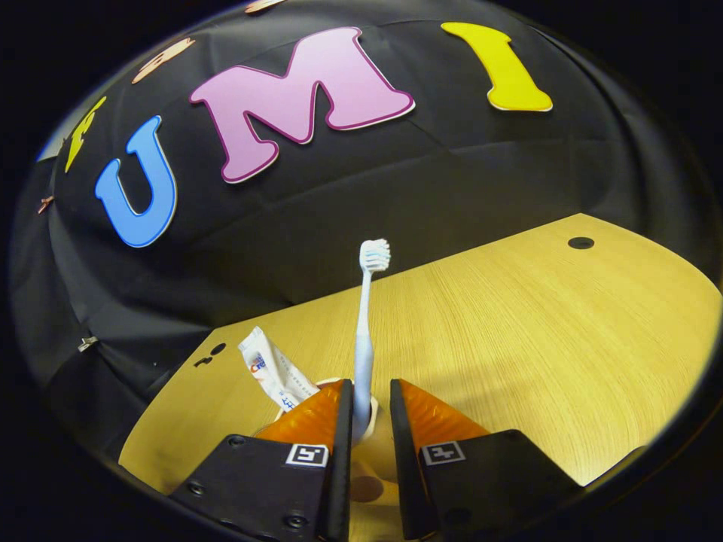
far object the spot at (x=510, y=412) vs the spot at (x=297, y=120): the spot at (x=297, y=120)
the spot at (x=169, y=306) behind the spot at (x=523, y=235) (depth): 5.5 inches
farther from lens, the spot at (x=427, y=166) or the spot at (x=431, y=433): the spot at (x=427, y=166)
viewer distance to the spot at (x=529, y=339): 7.9 inches
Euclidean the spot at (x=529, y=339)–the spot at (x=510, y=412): 3.8 inches
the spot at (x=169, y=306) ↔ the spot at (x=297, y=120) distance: 25.9 inches
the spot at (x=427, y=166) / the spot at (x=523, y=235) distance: 9.9 inches
